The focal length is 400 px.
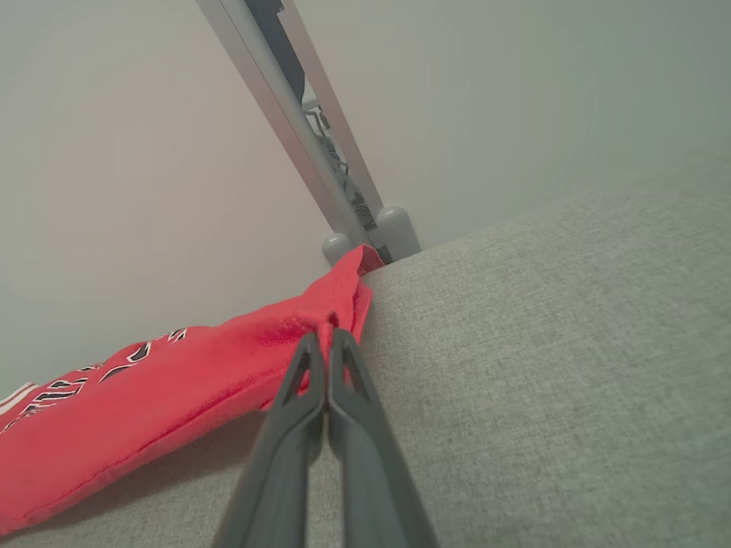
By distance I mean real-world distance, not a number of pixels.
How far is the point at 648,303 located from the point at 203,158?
394 millimetres

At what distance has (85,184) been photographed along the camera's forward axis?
409 mm

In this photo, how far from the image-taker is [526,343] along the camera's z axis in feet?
0.489

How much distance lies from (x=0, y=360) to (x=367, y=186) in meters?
0.616

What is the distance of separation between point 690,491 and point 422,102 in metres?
0.368

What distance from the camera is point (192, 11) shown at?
0.340 meters

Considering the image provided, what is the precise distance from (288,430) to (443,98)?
386 millimetres

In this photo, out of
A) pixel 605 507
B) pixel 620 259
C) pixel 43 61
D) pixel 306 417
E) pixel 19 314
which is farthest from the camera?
pixel 19 314

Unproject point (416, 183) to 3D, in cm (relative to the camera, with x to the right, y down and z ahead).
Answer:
(5.3, -9.7, 44.3)

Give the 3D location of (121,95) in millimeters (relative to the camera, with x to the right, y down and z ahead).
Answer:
(-232, -171, 368)

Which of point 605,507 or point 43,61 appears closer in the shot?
point 605,507

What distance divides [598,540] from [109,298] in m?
0.561

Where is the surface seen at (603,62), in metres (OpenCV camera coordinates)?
(0.206, -0.184, 0.379)

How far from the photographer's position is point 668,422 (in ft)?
0.364

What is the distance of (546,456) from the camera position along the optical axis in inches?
4.52

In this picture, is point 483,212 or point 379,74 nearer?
point 379,74

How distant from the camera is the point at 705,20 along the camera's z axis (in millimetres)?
360

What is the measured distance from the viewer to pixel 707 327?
0.128 m

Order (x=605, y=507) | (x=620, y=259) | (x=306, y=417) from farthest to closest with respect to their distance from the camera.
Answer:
1. (x=620, y=259)
2. (x=605, y=507)
3. (x=306, y=417)

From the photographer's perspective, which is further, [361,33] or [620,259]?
[361,33]

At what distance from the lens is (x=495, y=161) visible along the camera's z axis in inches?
16.94

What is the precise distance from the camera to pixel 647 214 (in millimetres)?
179

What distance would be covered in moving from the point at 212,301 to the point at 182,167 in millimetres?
177
